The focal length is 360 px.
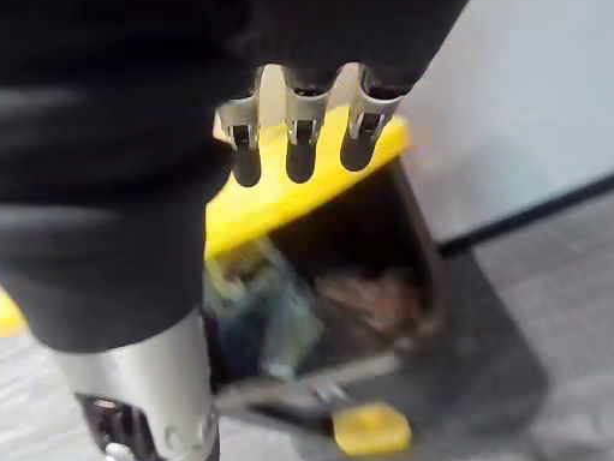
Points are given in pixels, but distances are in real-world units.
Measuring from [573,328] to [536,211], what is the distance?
0.232 m

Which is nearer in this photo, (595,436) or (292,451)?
(595,436)

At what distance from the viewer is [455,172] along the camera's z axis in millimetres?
663

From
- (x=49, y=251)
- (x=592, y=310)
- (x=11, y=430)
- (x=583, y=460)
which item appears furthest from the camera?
(x=11, y=430)

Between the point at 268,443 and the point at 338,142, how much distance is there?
1.890 feet

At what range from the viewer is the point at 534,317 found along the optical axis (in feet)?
2.037

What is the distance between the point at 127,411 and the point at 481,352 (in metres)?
0.665

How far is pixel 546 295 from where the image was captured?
24.96 inches

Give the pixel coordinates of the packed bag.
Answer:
(261, 315)

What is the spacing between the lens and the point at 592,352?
1.839ft

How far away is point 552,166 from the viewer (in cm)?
71.0

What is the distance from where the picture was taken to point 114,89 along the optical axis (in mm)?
42

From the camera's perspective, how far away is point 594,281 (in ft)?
2.024

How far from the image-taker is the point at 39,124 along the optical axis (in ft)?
0.131

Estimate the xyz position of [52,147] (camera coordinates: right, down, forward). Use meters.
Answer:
(-0.030, -0.010, 0.041)

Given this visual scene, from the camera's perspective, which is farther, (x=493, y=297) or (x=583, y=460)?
(x=493, y=297)

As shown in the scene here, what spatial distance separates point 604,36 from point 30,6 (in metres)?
0.708

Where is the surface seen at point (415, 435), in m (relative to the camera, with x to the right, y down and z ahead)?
(0.171, 0.326, 0.583)
